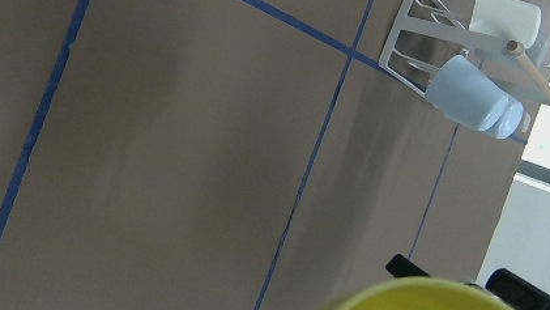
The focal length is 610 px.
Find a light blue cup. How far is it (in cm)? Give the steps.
Location: (461, 90)
Opposite edges: (437, 71), (495, 122)
Apparent size = sqrt((495 - 437)^2 + (122 - 71)^2) = 77 px
True size: about 9.7 cm
Depth = focal length * true size / apparent size = 610 * 9.7 / 77 = 76.8 cm
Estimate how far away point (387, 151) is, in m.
0.928
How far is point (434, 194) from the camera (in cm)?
109.6
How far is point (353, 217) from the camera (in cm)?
90.6
